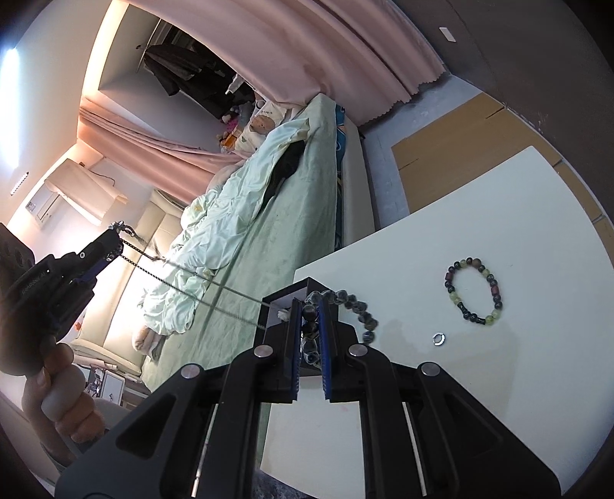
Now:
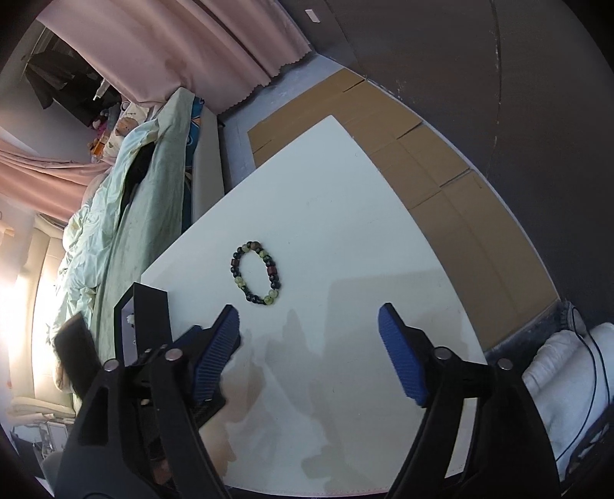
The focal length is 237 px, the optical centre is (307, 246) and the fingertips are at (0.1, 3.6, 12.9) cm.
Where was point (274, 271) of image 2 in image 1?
[497, 291]
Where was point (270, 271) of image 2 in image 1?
[494, 291]
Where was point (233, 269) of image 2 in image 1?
[448, 283]
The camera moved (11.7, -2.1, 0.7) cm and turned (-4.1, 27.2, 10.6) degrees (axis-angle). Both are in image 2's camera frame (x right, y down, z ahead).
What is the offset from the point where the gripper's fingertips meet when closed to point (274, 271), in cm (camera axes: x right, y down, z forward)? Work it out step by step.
Same point in image 1: (497, 291)
Lens distortion: too large to triangulate
Depth: about 22.1 cm
Right of the camera = (x - centre x) * depth / focal length = (274 - 307) * 22.1 / 237 = -3.1 cm
Down from the camera = (y - centre y) * depth / focal length = (271 - 246) * 22.1 / 237 = 2.3 cm
From the fingertips = (right, down, depth) - fingertips = (-3.1, 2.3, 22.1) - (0.1, 3.6, 12.9) = (-3.2, -1.3, 9.2) cm
If I closed now, would that point be between the fingertips? no
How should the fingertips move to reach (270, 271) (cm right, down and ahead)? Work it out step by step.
Same point in image 1: (494, 291)
Lens distortion: too large to triangulate
Depth: about 22.1 cm
Right of the camera = (x - centre x) * depth / focal length = (270 - 307) * 22.1 / 237 = -3.5 cm
Down from the camera = (y - centre y) * depth / focal length = (271 - 246) * 22.1 / 237 = 2.3 cm
From the fingertips = (right, down, depth) - fingertips = (-3.5, 2.3, 22.1) - (0.1, 3.6, 12.9) = (-3.6, -1.3, 9.2) cm
If I closed now, would that point be between the fingertips? no
